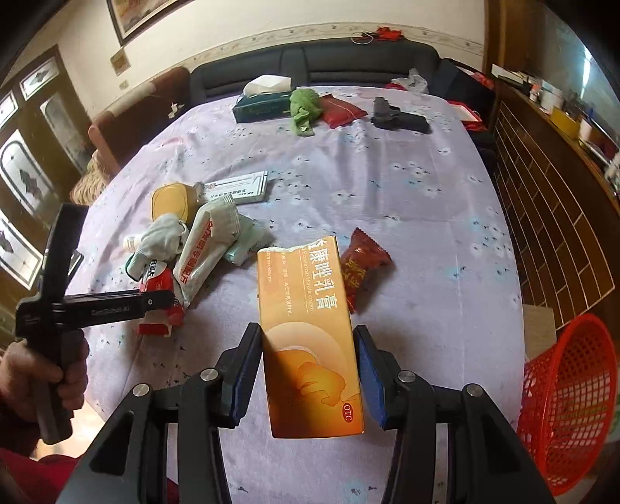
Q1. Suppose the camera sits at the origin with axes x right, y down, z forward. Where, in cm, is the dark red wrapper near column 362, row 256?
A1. (5.2, -1.0, 21.3)

